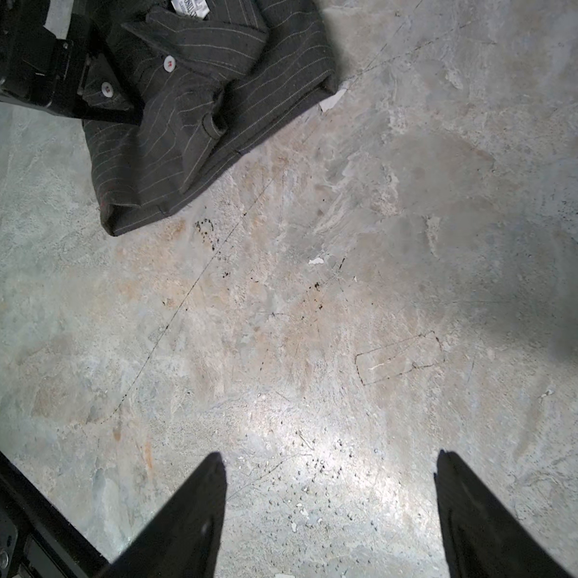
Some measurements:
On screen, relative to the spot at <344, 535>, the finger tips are higher.
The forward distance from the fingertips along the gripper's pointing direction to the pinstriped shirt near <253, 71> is 24 cm.
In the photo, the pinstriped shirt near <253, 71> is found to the left of the gripper.
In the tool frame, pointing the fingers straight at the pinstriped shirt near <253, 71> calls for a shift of 6 cm left and 11 cm up.
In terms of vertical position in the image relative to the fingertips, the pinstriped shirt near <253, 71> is further up.
